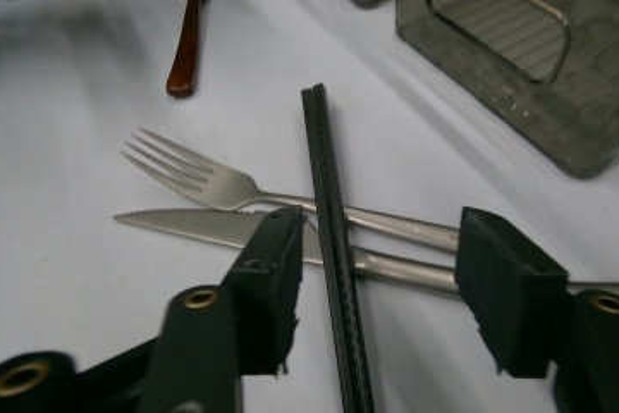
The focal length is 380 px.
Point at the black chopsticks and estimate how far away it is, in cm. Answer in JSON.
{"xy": [332, 233], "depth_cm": 15.9}
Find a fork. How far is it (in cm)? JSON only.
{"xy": [238, 184], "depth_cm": 18.5}
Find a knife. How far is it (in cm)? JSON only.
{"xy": [193, 226], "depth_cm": 17.3}
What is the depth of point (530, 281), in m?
0.068
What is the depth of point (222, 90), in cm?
22.9
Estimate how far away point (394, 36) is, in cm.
23.9
